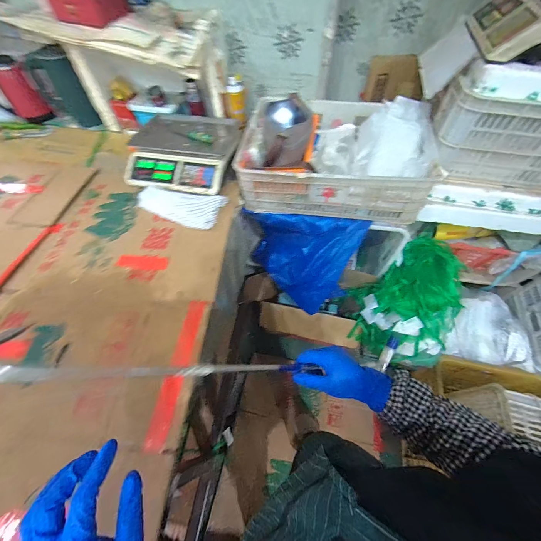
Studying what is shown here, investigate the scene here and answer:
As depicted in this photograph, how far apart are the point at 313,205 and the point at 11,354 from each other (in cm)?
85.4

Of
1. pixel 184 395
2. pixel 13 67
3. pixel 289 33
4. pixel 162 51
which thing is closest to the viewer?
pixel 184 395

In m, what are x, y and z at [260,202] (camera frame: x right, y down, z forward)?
(-0.034, -0.235, 0.850)

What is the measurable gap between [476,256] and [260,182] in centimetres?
100.2

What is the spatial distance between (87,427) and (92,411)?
1.05 inches

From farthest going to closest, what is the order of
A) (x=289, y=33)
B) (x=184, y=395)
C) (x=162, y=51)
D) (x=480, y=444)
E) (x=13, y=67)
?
(x=13, y=67) > (x=289, y=33) > (x=162, y=51) > (x=184, y=395) > (x=480, y=444)

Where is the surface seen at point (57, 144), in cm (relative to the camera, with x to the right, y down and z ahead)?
(-87.9, -52.1, 102.2)

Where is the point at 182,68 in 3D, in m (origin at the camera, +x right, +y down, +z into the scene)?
(-0.267, -0.614, 0.753)

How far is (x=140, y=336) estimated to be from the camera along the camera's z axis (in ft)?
1.843

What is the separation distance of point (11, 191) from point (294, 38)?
3.596 feet

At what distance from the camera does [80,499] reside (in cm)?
21.2

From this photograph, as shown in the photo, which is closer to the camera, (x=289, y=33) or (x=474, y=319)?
(x=289, y=33)

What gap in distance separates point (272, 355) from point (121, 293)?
946 mm

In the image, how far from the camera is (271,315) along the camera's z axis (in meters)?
1.111

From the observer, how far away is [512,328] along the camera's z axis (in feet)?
3.502

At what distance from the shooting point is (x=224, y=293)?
0.679m

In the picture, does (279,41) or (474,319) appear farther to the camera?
(474,319)

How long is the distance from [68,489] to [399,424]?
395mm

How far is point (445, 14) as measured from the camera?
78.8 centimetres

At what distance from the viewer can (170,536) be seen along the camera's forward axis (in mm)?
832

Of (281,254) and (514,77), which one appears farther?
(281,254)

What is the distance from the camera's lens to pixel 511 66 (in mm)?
570

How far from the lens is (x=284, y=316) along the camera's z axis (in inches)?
43.22
